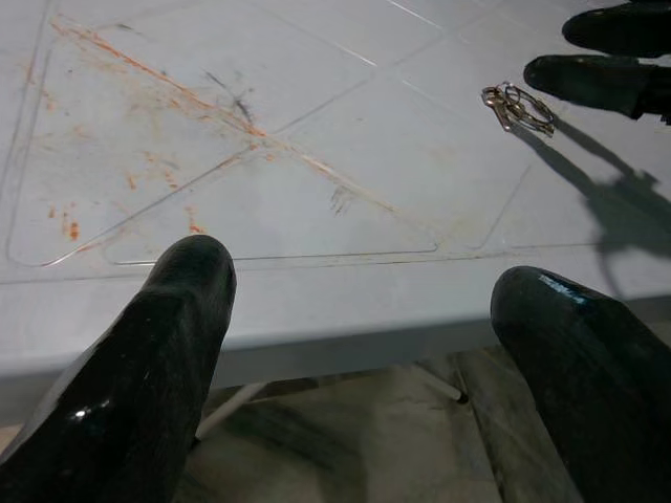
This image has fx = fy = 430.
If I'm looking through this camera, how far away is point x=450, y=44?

The depth is 34.4 cm.

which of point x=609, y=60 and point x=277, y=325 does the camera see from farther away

Point x=609, y=60 is more distant.

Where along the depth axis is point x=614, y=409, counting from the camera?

The depth is 6.4 cm.

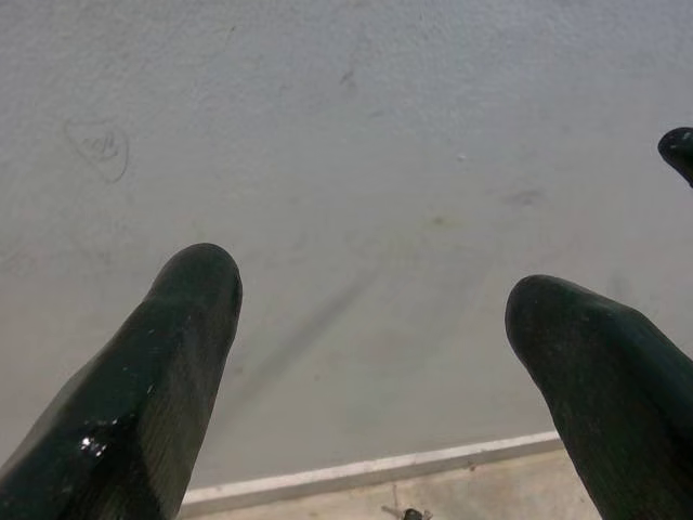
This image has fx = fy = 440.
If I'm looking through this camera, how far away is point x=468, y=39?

The depth is 24.6 cm.

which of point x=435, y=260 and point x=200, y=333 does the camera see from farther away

Point x=435, y=260 is more distant.

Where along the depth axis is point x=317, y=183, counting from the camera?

The depth is 29.5 cm.

